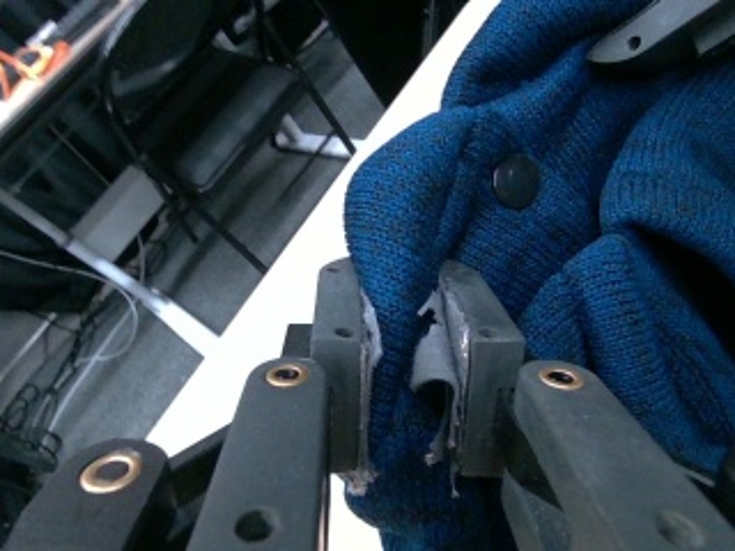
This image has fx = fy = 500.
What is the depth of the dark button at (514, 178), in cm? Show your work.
Physical size ≈ 1.0 cm
Edge pixels: (501, 164), (533, 197)
Size in pixels = sqrt((533 - 501)^2 + (197 - 164)^2) = 46 px
Depth = focal length * physical size / size in pixels = 500 * 1.0 / 46 = 10.9 cm
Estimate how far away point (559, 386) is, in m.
0.065
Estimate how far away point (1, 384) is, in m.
1.957
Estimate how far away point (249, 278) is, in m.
1.603
